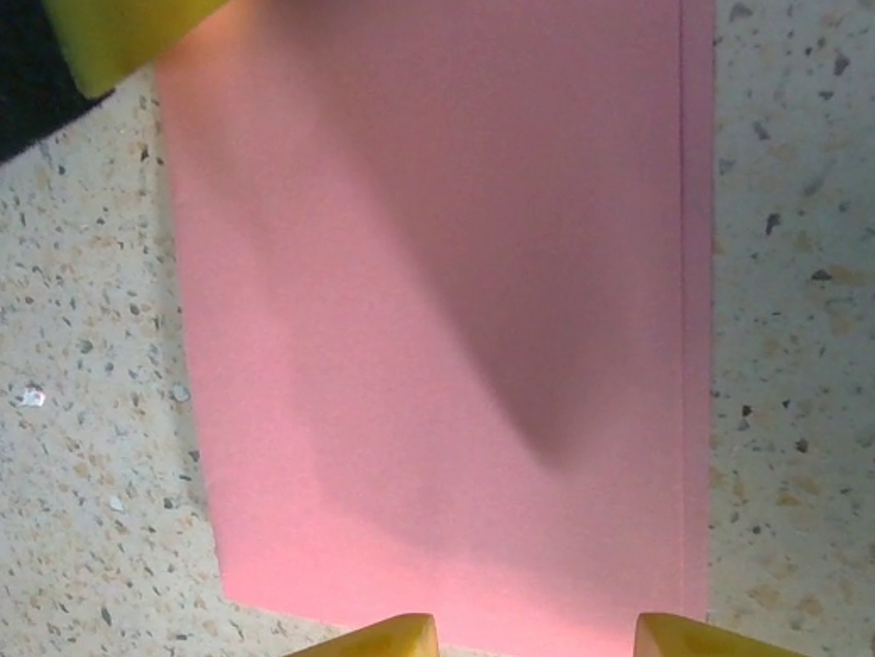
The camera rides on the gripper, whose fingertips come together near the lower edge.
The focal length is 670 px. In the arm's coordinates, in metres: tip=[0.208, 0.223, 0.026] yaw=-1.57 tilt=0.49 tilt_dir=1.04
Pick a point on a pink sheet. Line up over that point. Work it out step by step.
Pink sheet: pixel (442, 190)
Going straight down, the gripper lands at: (580, 590)
Offset right in the image ≈ -0.021 m
Offset up in the image ≈ 0.064 m
Image right, in the arm's axes = (cos(yaw), sin(yaw)) = (cos(-1.57), sin(-1.57)) = (0.001, -1.000)
Image up, in the arm's axes = (-sin(yaw), cos(yaw)) = (1.000, 0.001)
Move = offset right · image right + offset up · image up = -0.021 · (0.001, -1.000) + 0.064 · (1.000, 0.001) = (0.064, 0.021) m
New position = tip + move = (0.208, 0.223) + (0.064, 0.021) = (0.272, 0.244) m
Length of the move = √(0.064² + 0.021²) = 0.067 m
Lined up already (within 0.02 m)? 0.067 ≥ 0.02, so no
